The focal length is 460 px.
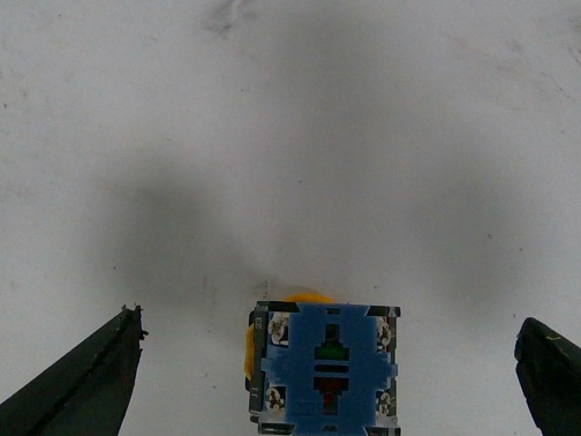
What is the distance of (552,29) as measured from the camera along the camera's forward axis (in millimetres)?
220

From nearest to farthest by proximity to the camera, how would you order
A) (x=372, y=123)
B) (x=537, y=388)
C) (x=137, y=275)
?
(x=537, y=388) < (x=137, y=275) < (x=372, y=123)

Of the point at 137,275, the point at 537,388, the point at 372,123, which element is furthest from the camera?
the point at 372,123

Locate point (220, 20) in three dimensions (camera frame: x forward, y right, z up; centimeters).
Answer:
(20.8, -3.2, 9.0)

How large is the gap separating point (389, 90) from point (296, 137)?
48mm

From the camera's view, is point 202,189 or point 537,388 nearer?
point 537,388

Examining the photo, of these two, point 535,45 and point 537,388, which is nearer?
point 537,388

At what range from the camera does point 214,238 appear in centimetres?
18.5

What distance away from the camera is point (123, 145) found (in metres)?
0.19

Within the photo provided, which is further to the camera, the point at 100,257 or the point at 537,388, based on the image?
the point at 100,257

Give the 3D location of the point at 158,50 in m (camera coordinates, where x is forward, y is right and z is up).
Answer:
(0.202, -0.059, 0.074)

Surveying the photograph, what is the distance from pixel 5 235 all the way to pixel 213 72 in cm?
10.9

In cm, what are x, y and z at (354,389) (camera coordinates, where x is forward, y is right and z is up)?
(10.5, 1.4, -3.9)

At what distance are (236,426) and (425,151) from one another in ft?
0.44

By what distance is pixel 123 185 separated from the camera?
0.19 m

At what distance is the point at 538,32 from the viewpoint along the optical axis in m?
0.22

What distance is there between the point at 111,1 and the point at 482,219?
7.50 inches

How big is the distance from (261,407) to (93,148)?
13.5 centimetres

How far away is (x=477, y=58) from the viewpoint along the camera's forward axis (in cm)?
21.3

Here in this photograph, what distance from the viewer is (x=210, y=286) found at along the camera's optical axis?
0.18 m

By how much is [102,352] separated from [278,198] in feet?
0.39

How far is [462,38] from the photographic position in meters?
0.21

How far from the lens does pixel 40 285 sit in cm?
17.6
